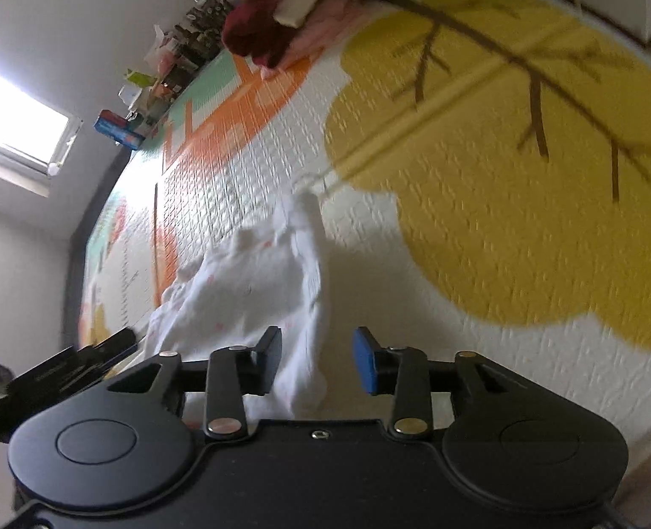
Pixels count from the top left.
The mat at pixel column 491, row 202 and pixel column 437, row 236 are 4 centimeters apart.
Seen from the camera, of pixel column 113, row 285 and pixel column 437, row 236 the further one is pixel column 113, row 285.
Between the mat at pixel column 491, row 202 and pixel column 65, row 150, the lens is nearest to the mat at pixel column 491, row 202.
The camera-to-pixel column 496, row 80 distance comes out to 19 centimeters.
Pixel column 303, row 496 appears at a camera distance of 4 centimeters.
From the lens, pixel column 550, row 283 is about 15 centimeters away.
